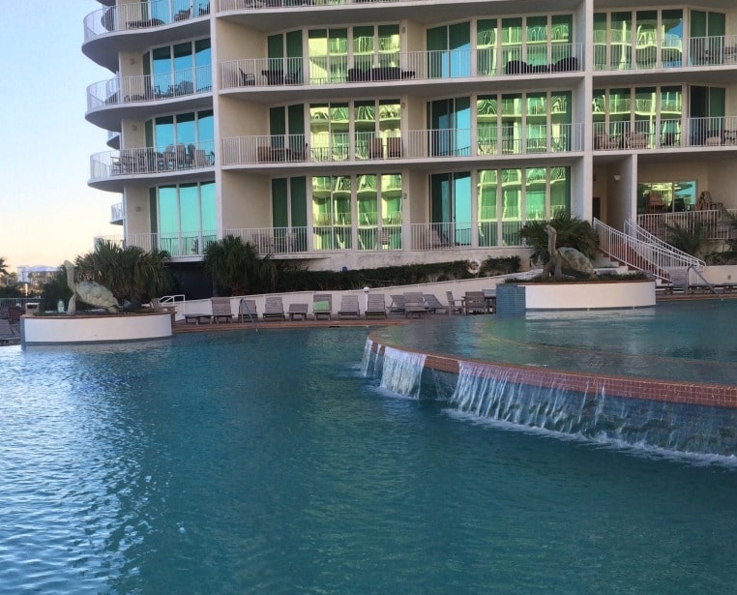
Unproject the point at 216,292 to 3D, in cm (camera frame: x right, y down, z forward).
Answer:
(-519, -16, 2717)

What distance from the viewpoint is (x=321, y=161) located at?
27.5m

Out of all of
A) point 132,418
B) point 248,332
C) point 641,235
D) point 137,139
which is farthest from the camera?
point 137,139

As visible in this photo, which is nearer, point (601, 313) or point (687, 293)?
point (601, 313)

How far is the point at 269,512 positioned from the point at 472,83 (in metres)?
23.5

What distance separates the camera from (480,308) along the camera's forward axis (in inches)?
832

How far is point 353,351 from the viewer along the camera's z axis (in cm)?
1474

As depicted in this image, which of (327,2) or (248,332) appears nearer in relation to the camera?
(248,332)

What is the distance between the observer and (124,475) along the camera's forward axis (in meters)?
6.61

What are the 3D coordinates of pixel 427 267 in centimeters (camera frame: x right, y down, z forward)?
(191, -96, 2615)

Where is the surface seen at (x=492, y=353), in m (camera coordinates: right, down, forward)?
(1.57, 0.71, 10.30)

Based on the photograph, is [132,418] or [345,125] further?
[345,125]

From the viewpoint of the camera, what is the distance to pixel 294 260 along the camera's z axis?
1110 inches

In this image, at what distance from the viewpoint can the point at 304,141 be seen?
2841 cm

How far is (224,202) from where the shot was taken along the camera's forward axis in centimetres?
2751

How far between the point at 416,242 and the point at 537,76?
6658 mm

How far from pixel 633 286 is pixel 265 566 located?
15.6m

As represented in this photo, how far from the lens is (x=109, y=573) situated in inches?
179

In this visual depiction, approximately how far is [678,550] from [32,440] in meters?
6.08

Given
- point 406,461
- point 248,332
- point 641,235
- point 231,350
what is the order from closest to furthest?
1. point 406,461
2. point 231,350
3. point 248,332
4. point 641,235

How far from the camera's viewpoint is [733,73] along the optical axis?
27.3m

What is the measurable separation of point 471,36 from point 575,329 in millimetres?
16860

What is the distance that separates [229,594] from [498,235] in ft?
80.2
